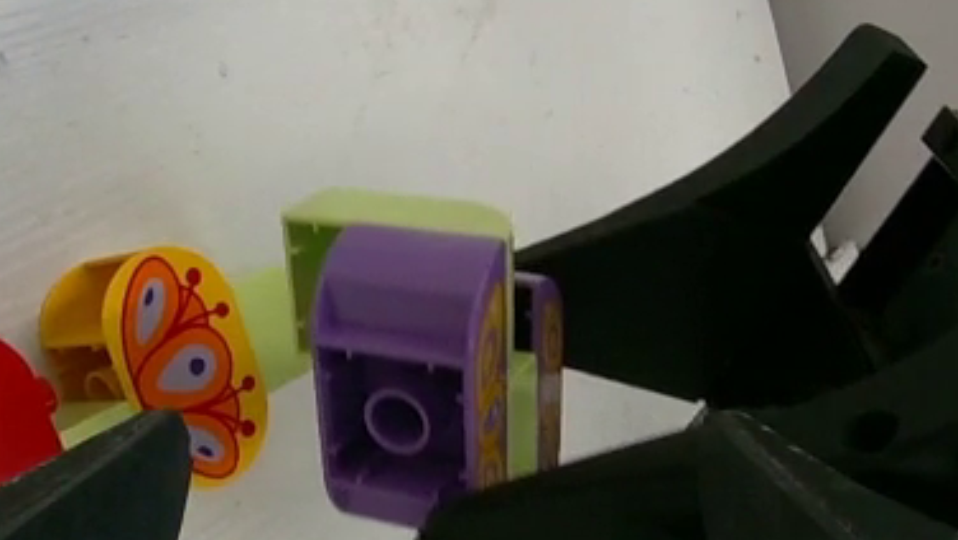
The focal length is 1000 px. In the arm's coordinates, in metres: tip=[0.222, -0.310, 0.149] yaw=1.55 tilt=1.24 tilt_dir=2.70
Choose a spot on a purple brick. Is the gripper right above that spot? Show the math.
Purple brick: pixel (406, 332)
Going straight down, the gripper lands at: (13, 449)
Gap right in the image ≈ 0.012 m
Gap up in the image ≈ 0.018 m
Image right, in the arm's axes = (cos(yaw), sin(yaw)) = (cos(1.55), sin(1.55)) = (0.021, 1.000)
Image up, in the arm's axes = (-sin(yaw), cos(yaw)) = (-1.000, 0.021)
Move = gap right · image right + gap up · image up = 0.012 · (0.021, 1.000) + 0.018 · (-1.000, 0.021) = (-0.018, 0.012) m
Goal = tip + move = (0.222, -0.310) + (-0.018, 0.012) = (0.204, -0.298) m
Distance to move = √((-0.018)² + 0.012²) = 0.022 m
Lined up (within 0.02 m)? 0.022 ≥ 0.02, so no
